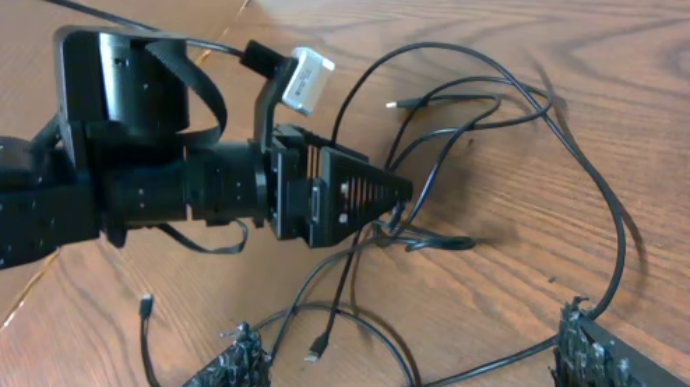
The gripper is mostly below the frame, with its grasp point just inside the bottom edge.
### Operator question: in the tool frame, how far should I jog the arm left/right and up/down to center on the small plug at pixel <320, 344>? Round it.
Left 7 centimetres; down 21 centimetres.

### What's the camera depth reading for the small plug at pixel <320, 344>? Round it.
39 centimetres.

